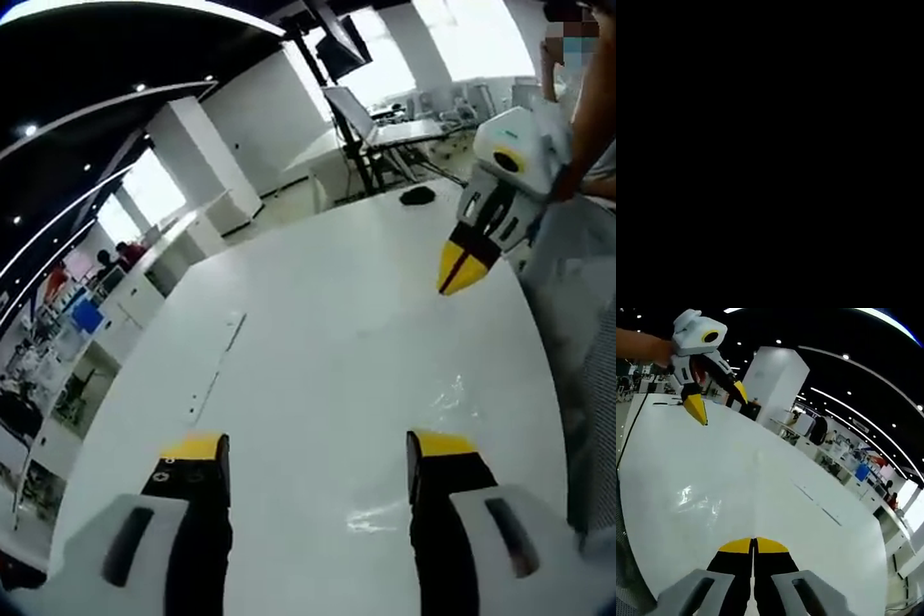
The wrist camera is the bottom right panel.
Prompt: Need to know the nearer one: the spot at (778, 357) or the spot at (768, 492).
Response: spot at (768, 492)

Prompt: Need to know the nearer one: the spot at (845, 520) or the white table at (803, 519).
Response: white table at (803, 519)

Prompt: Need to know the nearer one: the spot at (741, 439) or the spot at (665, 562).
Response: spot at (665, 562)

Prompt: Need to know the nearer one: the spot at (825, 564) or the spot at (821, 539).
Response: spot at (825, 564)

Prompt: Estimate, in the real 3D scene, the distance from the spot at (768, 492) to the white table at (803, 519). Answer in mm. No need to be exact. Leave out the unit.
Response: 145

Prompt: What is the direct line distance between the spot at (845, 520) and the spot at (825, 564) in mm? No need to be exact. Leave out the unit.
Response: 330

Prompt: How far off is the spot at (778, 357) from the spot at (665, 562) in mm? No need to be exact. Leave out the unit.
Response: 3327

